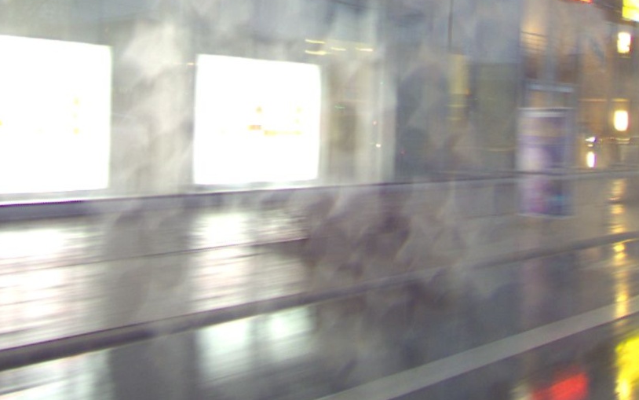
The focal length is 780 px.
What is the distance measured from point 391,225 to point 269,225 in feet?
5.60

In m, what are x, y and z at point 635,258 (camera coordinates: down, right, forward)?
(0.61, 3.56, 9.82)

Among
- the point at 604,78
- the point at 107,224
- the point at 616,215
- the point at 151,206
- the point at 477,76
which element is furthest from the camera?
the point at 604,78

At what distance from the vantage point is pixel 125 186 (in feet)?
36.2

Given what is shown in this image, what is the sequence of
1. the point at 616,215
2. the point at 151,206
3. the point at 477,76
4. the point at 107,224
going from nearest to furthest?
the point at 107,224, the point at 151,206, the point at 616,215, the point at 477,76

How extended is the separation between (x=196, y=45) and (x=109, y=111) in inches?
479

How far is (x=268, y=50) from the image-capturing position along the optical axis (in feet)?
42.3

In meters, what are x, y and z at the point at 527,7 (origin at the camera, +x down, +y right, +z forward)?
(-4.36, 4.81, 19.01)

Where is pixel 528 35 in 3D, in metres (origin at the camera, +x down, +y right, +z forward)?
(-3.74, 4.83, 19.13)

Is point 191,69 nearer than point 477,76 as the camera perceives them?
Yes

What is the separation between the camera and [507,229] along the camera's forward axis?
11.9m

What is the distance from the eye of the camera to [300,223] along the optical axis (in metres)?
8.48

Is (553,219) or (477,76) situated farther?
(477,76)

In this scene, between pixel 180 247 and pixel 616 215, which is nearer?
pixel 180 247

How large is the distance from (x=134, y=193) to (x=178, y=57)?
215 cm

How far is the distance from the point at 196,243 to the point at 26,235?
1.96 m

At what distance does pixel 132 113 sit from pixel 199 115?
12330 millimetres

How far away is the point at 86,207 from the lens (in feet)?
34.5

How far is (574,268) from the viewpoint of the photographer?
12.4 meters

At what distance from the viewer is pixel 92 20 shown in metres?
10.4

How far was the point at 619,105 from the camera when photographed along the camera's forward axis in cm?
2307

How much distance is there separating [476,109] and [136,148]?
10.7 meters

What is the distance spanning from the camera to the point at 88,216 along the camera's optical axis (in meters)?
10.3
